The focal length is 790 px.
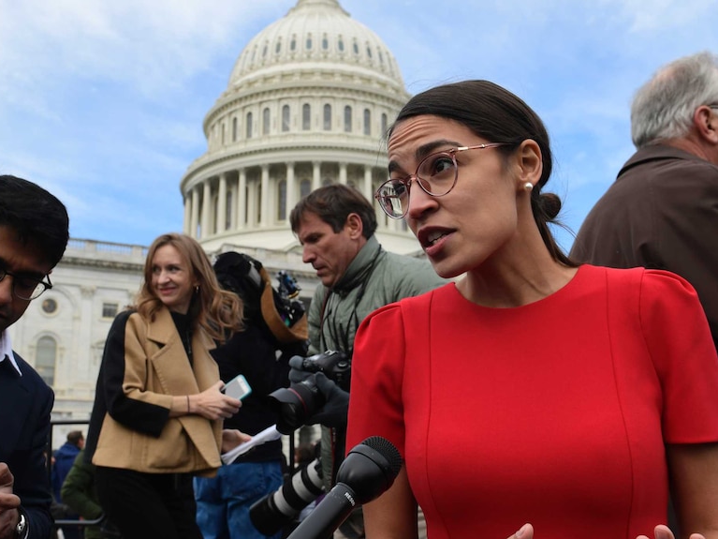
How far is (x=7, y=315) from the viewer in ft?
8.78

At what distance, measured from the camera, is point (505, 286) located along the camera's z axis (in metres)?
1.84

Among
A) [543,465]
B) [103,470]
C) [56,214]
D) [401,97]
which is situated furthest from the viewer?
[401,97]

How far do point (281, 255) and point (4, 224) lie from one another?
4679 cm

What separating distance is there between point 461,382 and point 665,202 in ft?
5.17

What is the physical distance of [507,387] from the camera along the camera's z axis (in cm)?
170

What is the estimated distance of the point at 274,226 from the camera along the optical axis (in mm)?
57846

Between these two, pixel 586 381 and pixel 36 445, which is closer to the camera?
pixel 586 381

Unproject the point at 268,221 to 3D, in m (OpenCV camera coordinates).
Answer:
(-6.70, -3.52, 58.28)

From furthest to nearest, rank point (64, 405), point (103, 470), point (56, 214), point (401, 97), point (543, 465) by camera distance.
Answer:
point (401, 97) → point (64, 405) → point (103, 470) → point (56, 214) → point (543, 465)

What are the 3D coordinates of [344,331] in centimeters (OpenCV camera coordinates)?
(-7, 33, 420)

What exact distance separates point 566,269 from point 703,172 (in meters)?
1.32

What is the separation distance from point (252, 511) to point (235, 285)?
5.82 ft

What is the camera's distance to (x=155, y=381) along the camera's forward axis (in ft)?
14.9

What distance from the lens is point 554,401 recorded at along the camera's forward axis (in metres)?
1.65

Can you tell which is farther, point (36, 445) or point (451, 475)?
point (36, 445)

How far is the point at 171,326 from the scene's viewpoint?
4.60m

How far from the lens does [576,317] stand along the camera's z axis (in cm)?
174

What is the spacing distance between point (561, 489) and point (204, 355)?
3515mm

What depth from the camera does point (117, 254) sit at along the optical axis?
4463 cm

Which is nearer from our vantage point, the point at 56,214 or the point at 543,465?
the point at 543,465

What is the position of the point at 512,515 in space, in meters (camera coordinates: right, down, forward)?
(0.31, 0.50, 1.63)

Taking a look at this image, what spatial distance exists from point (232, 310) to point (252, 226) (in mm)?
54484
